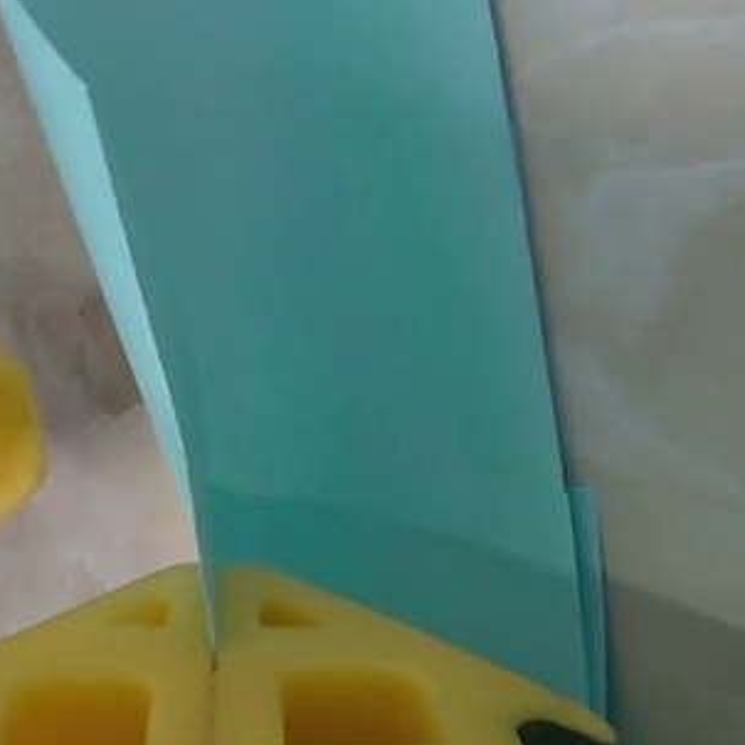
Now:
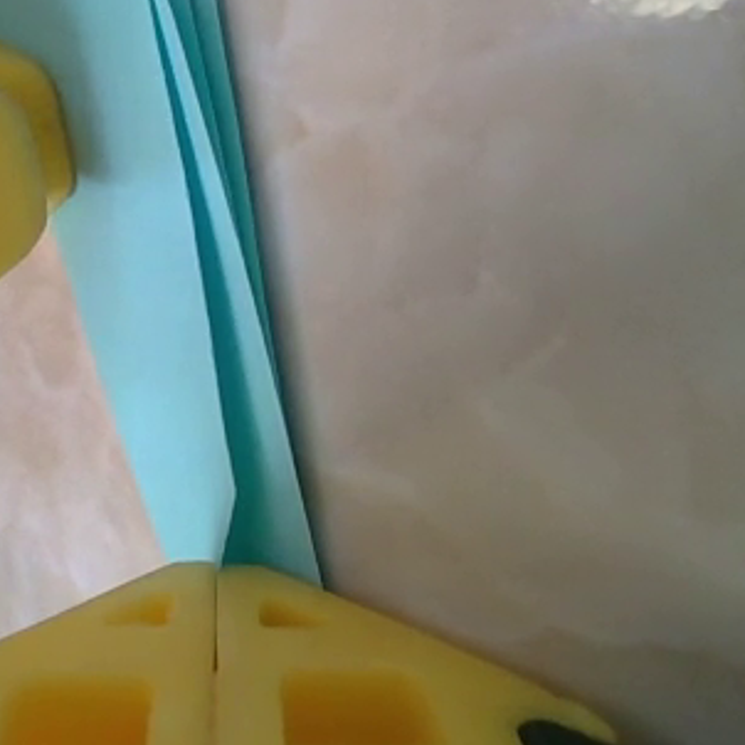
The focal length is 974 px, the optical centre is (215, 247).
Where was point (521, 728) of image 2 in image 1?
on the gripper
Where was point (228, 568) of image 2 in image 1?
on the gripper
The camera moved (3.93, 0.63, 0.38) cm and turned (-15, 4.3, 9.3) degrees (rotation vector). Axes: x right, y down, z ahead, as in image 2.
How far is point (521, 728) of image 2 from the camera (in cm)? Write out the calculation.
In image 1: it moves with the camera, so can't triangulate
Estimated depth ~ 6.2 cm
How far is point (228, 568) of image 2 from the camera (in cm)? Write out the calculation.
In image 1: it moves with the camera, so can't triangulate
Estimated depth ~ 8.9 cm
